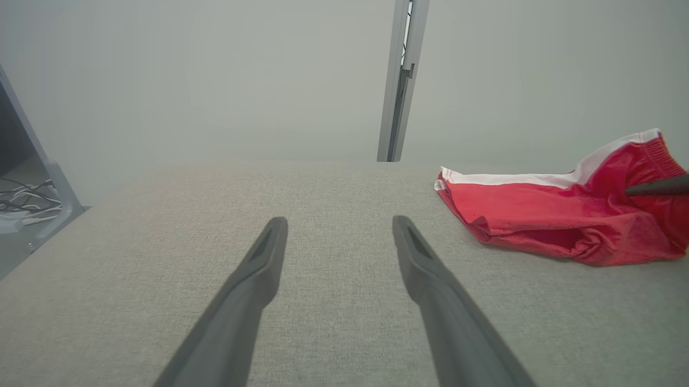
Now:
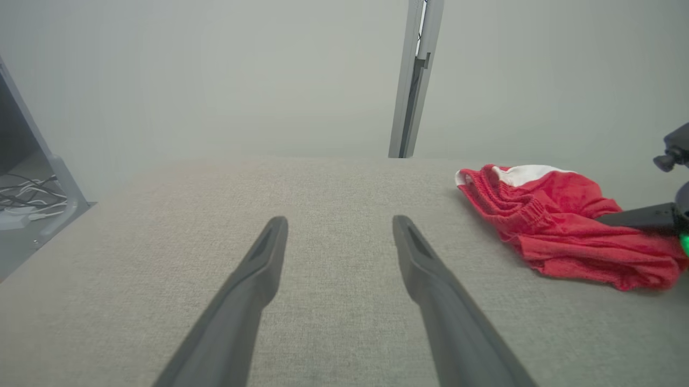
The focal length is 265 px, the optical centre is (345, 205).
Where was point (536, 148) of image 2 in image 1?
[517, 153]
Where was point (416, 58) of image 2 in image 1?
[402, 68]
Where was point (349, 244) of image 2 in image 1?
[333, 236]
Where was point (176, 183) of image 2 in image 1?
[173, 184]
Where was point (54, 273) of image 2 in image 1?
[60, 264]
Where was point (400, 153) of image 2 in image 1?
[388, 158]
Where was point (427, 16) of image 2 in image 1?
[411, 28]
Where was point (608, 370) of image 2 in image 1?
[557, 341]
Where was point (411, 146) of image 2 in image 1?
[398, 152]
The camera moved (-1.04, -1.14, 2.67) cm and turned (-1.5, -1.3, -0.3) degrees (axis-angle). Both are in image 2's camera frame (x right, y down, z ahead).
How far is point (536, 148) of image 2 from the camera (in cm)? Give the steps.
Match in image 1: (517, 153)
Lens distortion: small
With the camera's turn undone = (517, 153) rotated by (1.5, 1.3, 0.3) degrees = (527, 146)
Disparity in x = 527 - 536 = -9 px, too small to triangulate
Depth by eye ≈ 72.7 cm
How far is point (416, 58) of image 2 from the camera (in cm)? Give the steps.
Match in image 1: (402, 68)
Lens distortion: small
With the camera's turn undone = (402, 68) rotated by (1.5, 1.3, 0.3) degrees = (410, 59)
Disparity in x = 410 - 416 = -6 px, too small to triangulate
Depth by eye ≈ 60.8 cm
